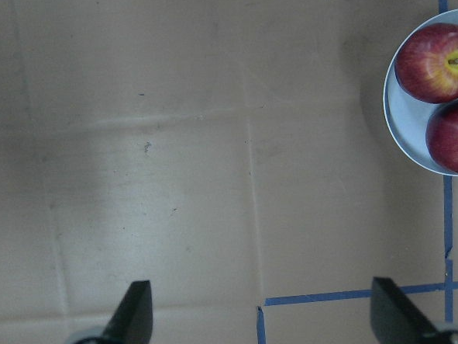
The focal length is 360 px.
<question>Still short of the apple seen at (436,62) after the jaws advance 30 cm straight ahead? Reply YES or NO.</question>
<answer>NO</answer>
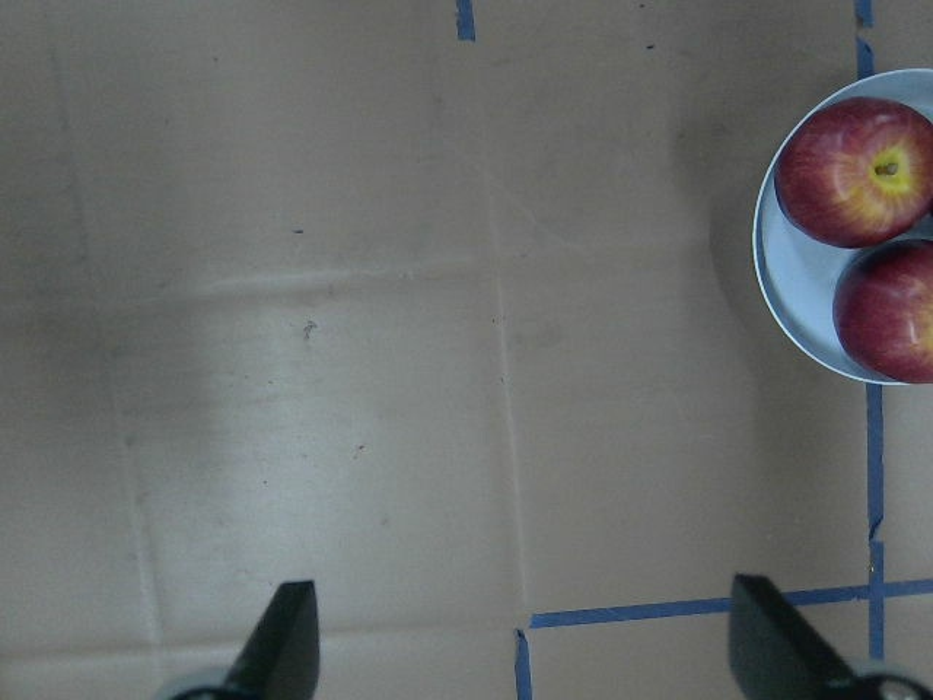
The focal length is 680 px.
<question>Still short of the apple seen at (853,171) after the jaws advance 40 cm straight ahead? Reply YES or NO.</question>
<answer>NO</answer>
